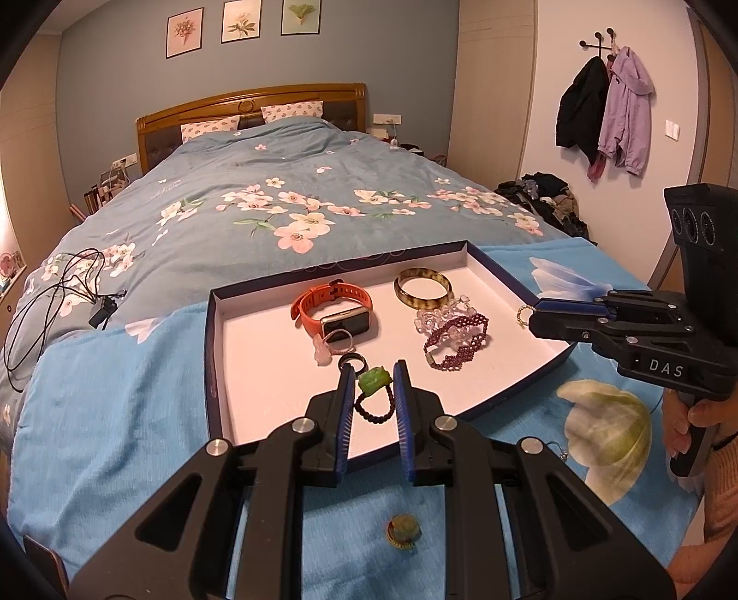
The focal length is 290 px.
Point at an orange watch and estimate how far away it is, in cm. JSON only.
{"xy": [354, 319], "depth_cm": 23.5}
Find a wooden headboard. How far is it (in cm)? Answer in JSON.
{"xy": [160, 136], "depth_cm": 138.1}
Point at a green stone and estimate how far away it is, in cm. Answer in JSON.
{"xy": [375, 378], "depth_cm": 12.4}
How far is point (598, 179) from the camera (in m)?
1.13
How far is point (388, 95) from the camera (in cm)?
191.4
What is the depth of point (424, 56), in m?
1.74
